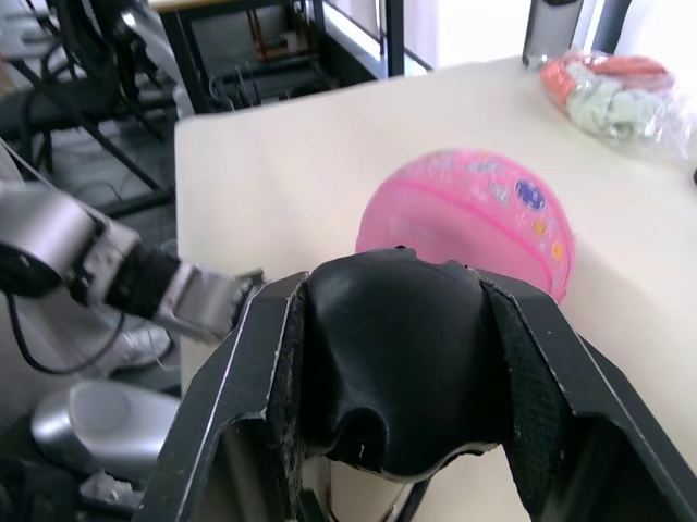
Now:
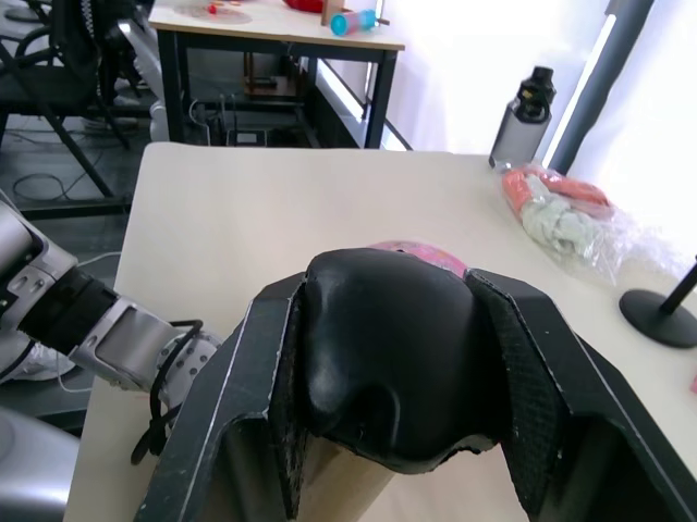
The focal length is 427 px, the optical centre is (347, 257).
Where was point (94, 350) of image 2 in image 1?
[172, 312]
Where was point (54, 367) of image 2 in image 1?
[151, 351]
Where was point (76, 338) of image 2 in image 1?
[154, 302]
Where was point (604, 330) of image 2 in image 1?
[679, 208]
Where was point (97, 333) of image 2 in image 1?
[170, 295]
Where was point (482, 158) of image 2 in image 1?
[515, 59]
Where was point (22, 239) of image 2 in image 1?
[85, 222]
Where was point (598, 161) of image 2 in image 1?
[649, 30]
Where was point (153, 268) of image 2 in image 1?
[208, 236]
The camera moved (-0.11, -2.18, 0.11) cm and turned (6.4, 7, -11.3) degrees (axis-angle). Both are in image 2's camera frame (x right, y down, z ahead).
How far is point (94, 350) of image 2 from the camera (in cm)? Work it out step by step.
In image 1: (172, 312)
Lens distortion: small
Corrected for the turn = (172, 312) rotated by (-6.4, -7, 11.3) degrees = (91, 322)
Parallax in y = 322 - 350 = -28 px
Pixels from centre = 322 - 257 = 65 px
Depth = (focal length * move down - pixels from centre * move ahead) / parallax = (427 * (-2.18) - 65 * 0.11) / (-28) = (-930.86 - 7.15) / (-28) = -938.01 / (-28) = 33.5 cm
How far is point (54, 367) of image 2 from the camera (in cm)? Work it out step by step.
In image 1: (151, 351)
Lens distortion: small
Corrected for the turn = (151, 351) rotated by (-6.4, -7, 11.3) degrees = (56, 361)
Parallax in y = 361 - 367 = -6 px, too small to triangulate
Depth by eye ~ 116.0 cm
